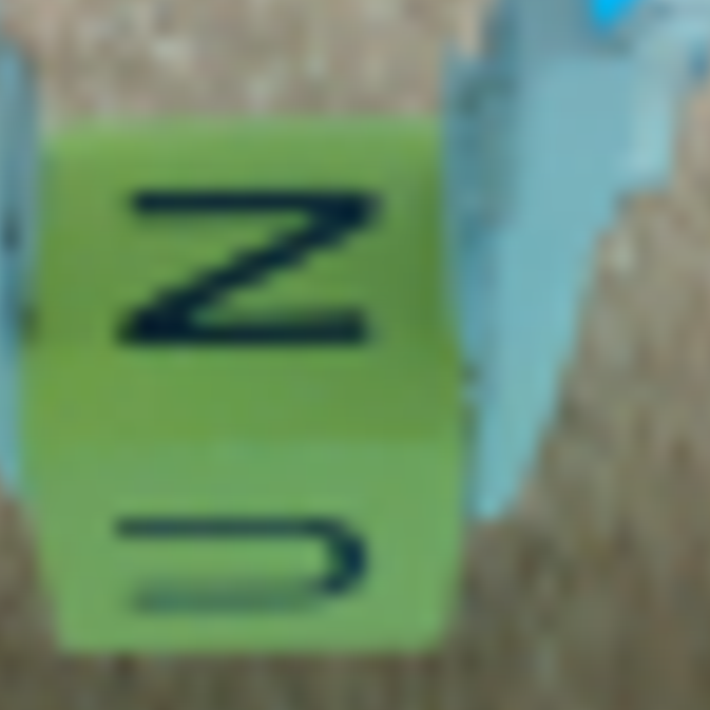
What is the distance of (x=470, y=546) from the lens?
0.228 metres

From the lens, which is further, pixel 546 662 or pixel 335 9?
pixel 335 9

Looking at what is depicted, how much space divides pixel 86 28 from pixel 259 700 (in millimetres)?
95

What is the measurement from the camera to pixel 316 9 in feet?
0.868

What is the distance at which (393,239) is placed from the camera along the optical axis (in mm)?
184

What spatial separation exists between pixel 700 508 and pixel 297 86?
0.075m

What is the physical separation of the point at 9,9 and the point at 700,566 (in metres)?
0.115

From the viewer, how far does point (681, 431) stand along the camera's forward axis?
235 millimetres

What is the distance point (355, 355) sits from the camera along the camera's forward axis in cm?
18.0

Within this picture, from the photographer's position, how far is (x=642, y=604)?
225 mm

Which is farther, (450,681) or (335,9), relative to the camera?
(335,9)

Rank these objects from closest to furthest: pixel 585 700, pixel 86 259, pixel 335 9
pixel 86 259 → pixel 585 700 → pixel 335 9

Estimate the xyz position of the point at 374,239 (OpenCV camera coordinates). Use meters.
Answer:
(0.002, -0.011, 0.184)

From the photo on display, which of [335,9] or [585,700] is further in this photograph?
[335,9]

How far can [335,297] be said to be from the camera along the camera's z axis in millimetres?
182

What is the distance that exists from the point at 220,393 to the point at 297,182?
22 millimetres

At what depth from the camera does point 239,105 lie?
0.844 feet

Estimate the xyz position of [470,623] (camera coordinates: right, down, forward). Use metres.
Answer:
(0.013, 0.030, 0.224)

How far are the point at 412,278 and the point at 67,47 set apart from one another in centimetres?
9.6

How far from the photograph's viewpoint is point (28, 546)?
0.228m

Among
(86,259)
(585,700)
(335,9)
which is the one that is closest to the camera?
(86,259)

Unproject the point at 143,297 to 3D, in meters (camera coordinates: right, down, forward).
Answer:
(-0.019, -0.005, 0.181)

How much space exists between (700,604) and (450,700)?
0.099ft
